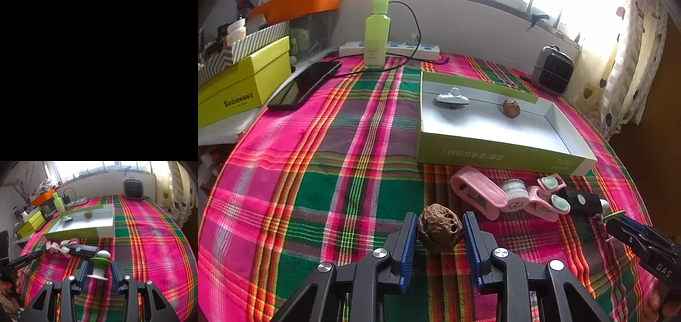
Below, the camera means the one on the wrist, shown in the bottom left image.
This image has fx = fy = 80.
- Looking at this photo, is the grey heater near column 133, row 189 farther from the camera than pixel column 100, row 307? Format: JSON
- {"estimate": true}
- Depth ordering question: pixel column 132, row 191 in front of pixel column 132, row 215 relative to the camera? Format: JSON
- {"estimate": false}
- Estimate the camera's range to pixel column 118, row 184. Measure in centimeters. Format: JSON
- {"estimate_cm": 46.2}
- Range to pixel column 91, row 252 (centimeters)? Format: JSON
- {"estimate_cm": 14.3}
